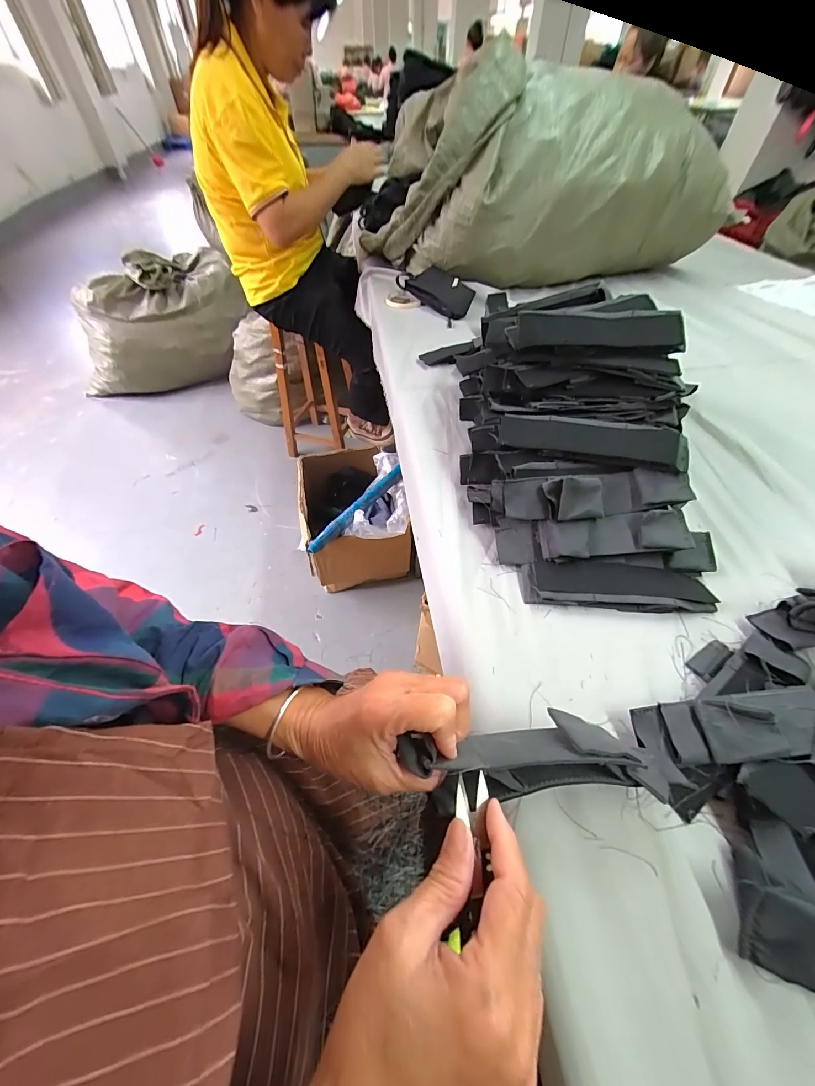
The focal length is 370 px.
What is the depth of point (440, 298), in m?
0.861
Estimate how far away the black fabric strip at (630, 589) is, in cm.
39.7
